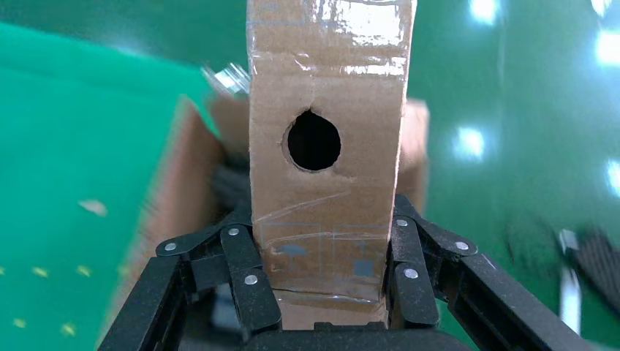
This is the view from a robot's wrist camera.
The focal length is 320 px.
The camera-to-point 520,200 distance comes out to 579 millimeters.
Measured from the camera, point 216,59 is 543 millimeters away.
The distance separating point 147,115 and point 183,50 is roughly 127 millimeters.
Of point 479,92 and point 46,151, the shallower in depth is point 46,151.
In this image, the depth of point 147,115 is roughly 518 millimeters.
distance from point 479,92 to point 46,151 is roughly 743 millimeters
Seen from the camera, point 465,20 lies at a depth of 607 millimeters.
